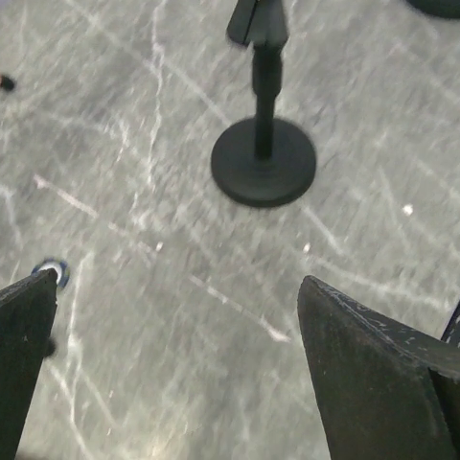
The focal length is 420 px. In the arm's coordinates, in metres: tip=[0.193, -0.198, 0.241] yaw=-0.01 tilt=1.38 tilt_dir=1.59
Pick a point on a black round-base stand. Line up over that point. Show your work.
Black round-base stand: pixel (264, 182)
Going straight down, the gripper lands at: (218, 379)
Error right in the picture ≈ 0.049 m
Error up in the picture ≈ 0.184 m
Picture right, in the arm's axes = (cos(yaw), sin(yaw)) = (cos(-0.01), sin(-0.01)) = (1.000, -0.010)
Picture up, in the arm's axes = (-sin(yaw), cos(yaw)) = (0.010, 1.000)
Move = error right · picture right + error up · picture up = 0.049 · (1.000, -0.010) + 0.184 · (0.010, 1.000) = (0.051, 0.184) m
Target = tip + move = (0.193, -0.198) + (0.051, 0.184) = (0.244, -0.014) m
Length of the move = √(0.051² + 0.184²) = 0.191 m
Lined up to begin with (within 0.02 m)? 0.191 ≥ 0.02, so no
